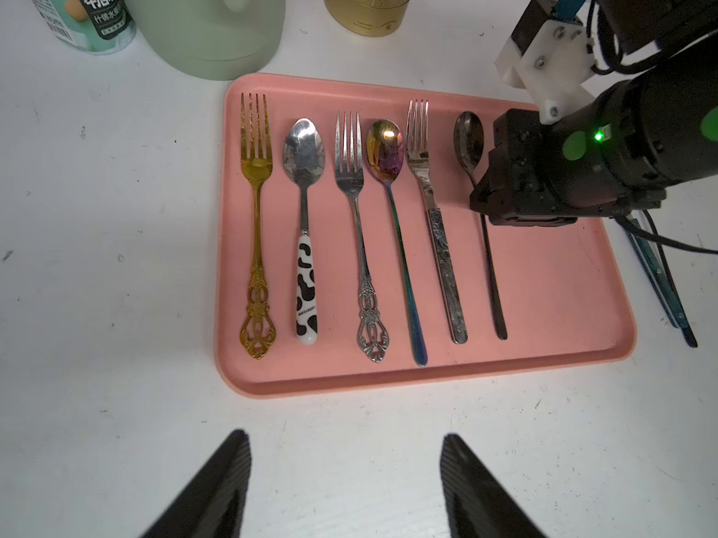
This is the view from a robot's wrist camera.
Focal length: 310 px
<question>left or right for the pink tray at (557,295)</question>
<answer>Right.</answer>
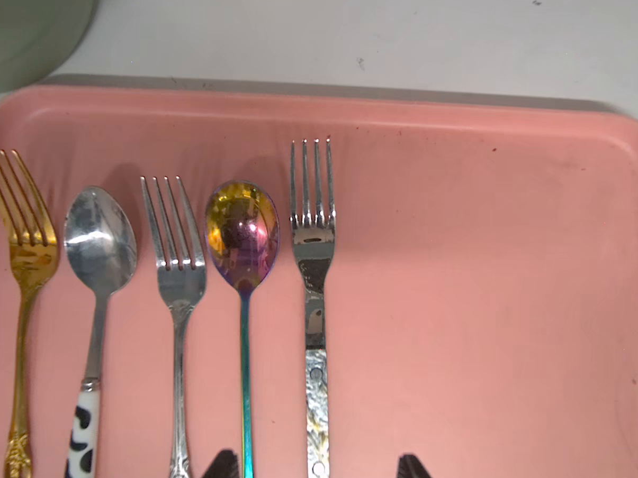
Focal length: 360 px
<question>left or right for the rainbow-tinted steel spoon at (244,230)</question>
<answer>Left.</answer>
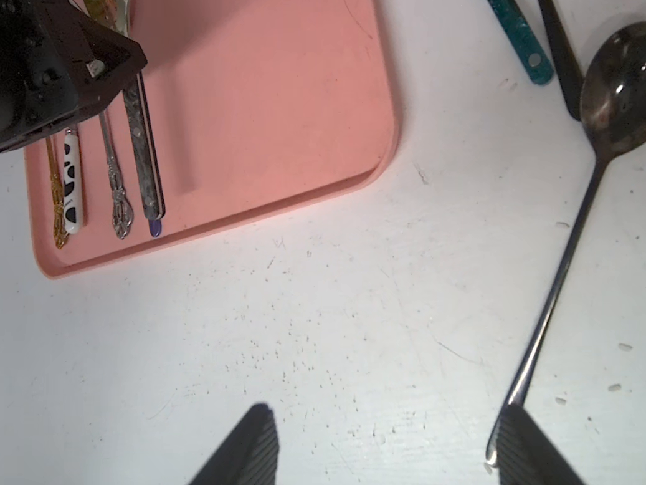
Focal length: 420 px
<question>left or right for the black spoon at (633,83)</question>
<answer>Right.</answer>
